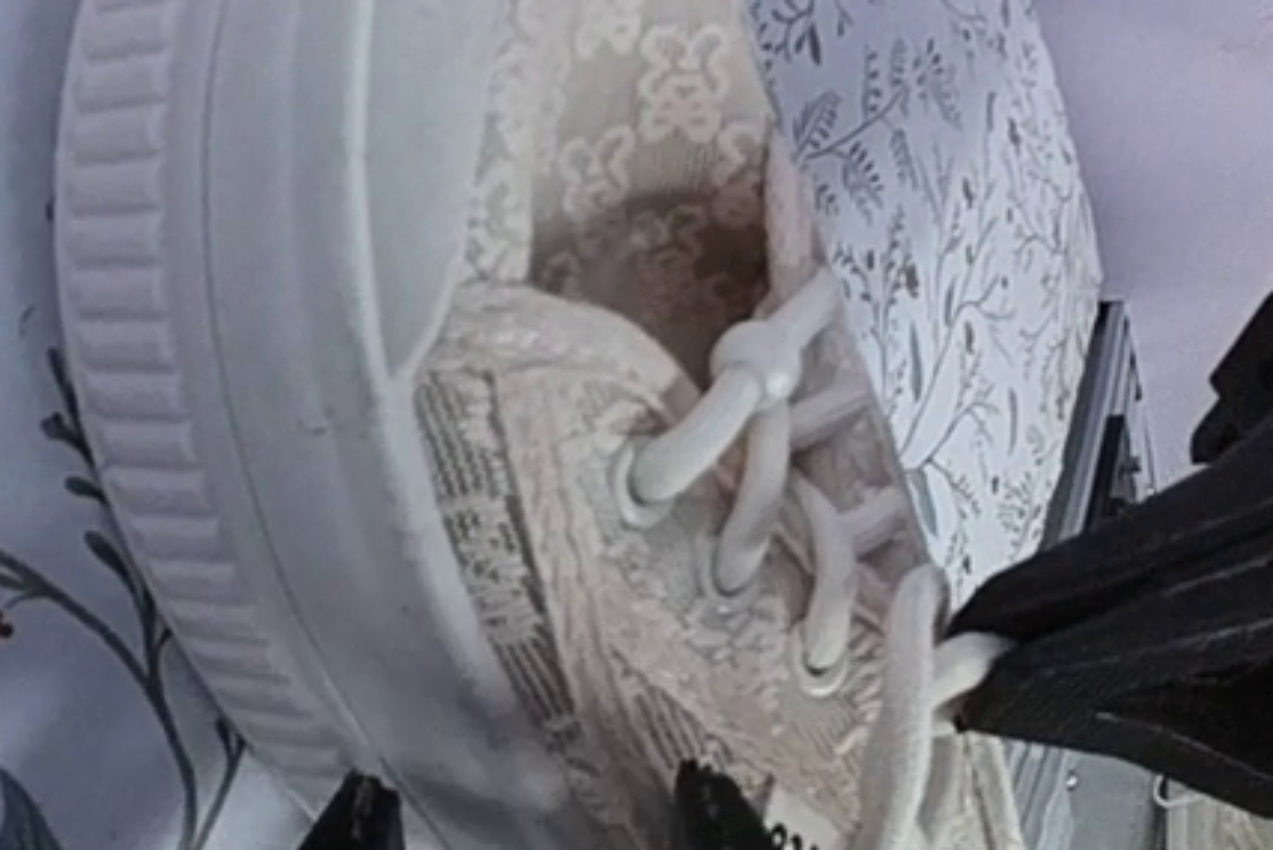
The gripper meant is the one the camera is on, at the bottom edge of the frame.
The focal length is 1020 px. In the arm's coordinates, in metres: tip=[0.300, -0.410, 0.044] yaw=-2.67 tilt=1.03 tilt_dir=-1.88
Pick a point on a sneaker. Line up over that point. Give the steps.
Sneaker: pixel (496, 451)
Going straight down, the gripper lands at: (540, 817)
Gap right in the image ≈ -0.013 m
Gap up in the image ≈ 0.036 m
Image right, in the arm's axes = (cos(yaw), sin(yaw)) = (cos(-2.67), sin(-2.67)) = (-0.891, -0.454)
Image up, in the arm's axes = (-sin(yaw), cos(yaw)) = (0.454, -0.891)
Move = gap right × image right + gap up × image up = -0.013 × (-0.891, -0.454) + 0.036 × (0.454, -0.891) = (0.028, -0.026) m
New position = tip + move = (0.300, -0.410) + (0.028, -0.026) = (0.328, -0.436) m
Length of the move = √(0.028² + (-0.026)²) = 0.038 m
Lined up to begin with (within 0.02 m)? 0.038 ≥ 0.02, so no
